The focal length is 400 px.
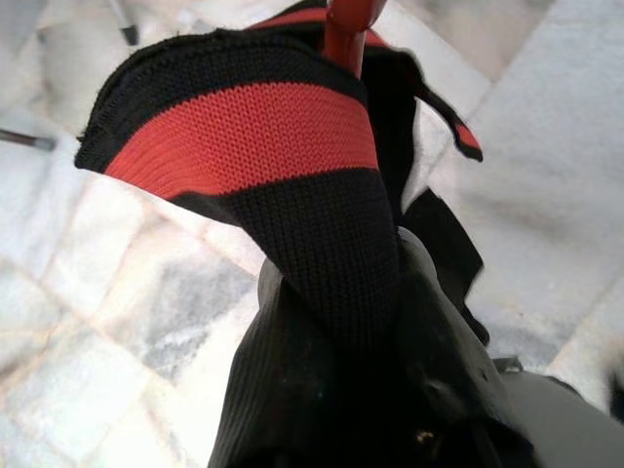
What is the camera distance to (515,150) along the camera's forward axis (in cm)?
63.6

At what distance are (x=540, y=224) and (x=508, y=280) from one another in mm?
101

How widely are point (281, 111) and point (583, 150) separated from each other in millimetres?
714

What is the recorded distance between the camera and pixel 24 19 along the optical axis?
2.893 feet

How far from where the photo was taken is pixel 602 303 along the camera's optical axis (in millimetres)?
591

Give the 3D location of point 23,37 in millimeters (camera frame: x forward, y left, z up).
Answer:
(878, 648, 441)

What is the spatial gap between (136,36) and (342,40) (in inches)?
35.48

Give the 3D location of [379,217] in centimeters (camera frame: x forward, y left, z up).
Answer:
(6.2, -1.0, 0.3)

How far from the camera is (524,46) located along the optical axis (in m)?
0.649

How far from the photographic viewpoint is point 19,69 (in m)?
0.872

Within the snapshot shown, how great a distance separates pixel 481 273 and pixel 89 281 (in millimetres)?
720

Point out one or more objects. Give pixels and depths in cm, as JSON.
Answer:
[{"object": "red-hangered black garment", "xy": [244, 136], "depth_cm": 5.6}]

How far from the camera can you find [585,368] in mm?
588

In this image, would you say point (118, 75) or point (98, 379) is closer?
point (118, 75)

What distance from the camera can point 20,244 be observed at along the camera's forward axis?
2.671 ft

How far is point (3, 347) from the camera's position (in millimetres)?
799

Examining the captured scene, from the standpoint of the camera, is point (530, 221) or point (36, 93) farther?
point (36, 93)

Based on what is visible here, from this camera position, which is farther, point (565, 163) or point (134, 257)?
point (134, 257)
